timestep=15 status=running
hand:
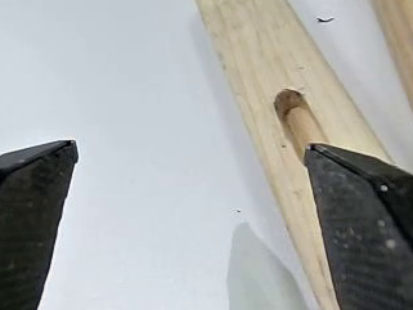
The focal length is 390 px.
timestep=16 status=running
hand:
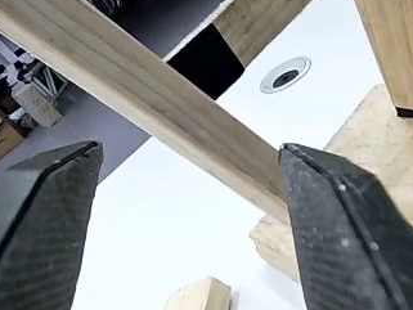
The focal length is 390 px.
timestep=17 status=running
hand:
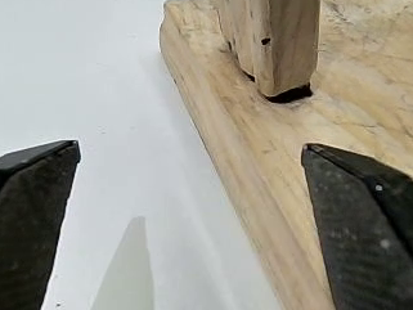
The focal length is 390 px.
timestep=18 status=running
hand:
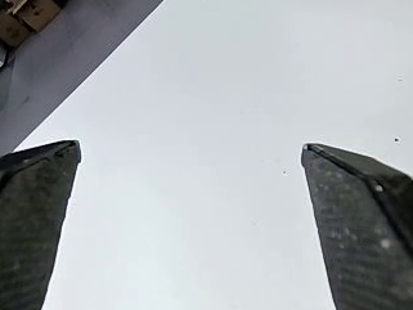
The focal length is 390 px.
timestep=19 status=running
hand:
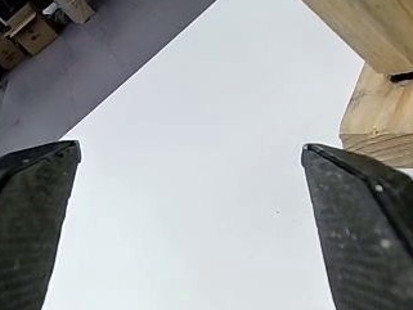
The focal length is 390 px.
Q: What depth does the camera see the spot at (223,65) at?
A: I'd say 35.3 cm.
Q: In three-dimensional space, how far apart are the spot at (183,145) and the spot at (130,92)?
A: It's about 15.9 cm.
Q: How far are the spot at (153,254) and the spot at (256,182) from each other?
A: That's roughly 7.9 cm.
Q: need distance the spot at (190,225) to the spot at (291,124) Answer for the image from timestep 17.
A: Best guess: 4.7 cm.
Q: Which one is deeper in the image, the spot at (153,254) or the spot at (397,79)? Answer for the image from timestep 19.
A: Probably the spot at (153,254).
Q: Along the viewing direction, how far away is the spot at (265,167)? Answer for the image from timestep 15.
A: Around 13.6 cm.
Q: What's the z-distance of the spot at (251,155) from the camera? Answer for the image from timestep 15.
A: 15.7 cm from the camera.
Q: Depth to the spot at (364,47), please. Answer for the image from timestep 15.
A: It's roughly 16.3 cm from the lens.
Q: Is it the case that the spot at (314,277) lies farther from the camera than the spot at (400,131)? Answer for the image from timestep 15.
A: No
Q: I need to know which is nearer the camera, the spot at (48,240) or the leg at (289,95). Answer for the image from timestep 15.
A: The nearer one is the spot at (48,240).
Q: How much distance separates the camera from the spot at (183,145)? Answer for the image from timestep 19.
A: The spot at (183,145) sits about 30.6 cm away.
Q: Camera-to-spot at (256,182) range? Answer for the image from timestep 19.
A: 23.2 cm.
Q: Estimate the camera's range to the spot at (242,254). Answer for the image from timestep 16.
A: That's 26.2 cm.
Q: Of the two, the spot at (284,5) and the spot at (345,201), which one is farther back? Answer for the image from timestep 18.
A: I think the spot at (284,5).
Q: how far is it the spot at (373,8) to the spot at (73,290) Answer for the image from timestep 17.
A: approx 16.6 cm
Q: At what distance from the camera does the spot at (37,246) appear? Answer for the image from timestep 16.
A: The depth is 6.8 cm.
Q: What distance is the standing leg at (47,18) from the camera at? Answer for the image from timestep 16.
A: About 10.9 cm from the camera.
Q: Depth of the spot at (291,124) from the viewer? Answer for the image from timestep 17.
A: I'd estimate 12.5 cm.
